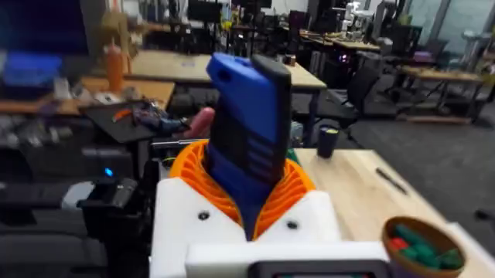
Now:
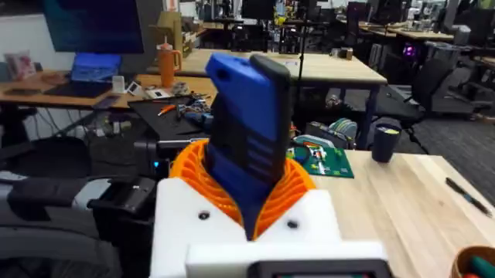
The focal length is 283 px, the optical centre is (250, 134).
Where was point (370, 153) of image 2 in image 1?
[315, 150]
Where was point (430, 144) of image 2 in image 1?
[364, 141]
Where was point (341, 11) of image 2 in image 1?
[283, 19]
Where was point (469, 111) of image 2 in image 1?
[394, 112]
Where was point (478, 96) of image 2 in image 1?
[400, 99]
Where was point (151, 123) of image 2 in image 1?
[106, 129]
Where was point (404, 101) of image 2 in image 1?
[342, 104]
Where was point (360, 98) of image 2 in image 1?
[304, 102]
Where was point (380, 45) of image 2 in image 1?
[319, 53]
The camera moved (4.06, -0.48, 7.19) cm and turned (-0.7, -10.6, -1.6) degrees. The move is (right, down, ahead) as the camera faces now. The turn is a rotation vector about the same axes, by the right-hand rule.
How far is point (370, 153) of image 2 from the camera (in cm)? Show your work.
Match in image 1: (315, 150)
Lens distortion: small
With the camera's turn undone = (315, 150) rotated by (0.7, 10.6, 1.6) degrees = (373, 150)
Disparity in x = 373 − 370 = 3 px, too small to triangulate
Depth ≈ 90.6 cm
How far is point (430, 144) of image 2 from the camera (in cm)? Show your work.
Match in image 1: (364, 141)
Lens distortion: small
With the camera's turn undone = (364, 141) rotated by (0.7, 10.6, 1.6) degrees = (430, 142)
Disparity in y = 142 − 144 = -2 px, too small to triangulate
Depth ≈ 266.3 cm
